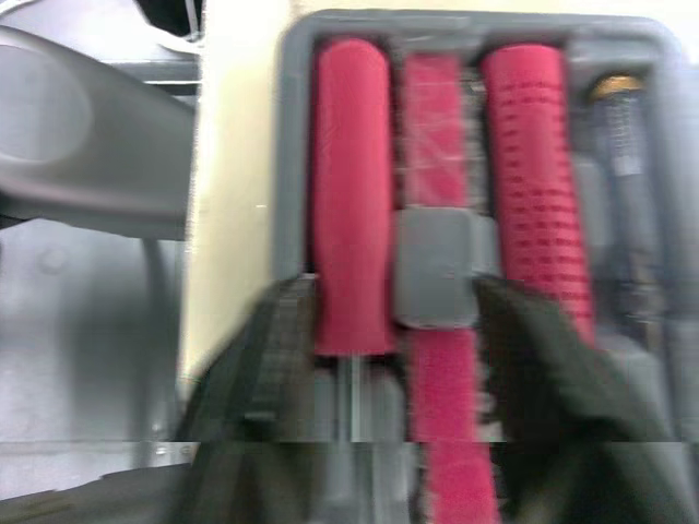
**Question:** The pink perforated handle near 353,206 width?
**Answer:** around 1.9 centimeters

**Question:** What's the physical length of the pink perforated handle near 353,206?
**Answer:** around 7.9 centimeters

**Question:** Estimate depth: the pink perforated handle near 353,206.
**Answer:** around 10.2 centimeters

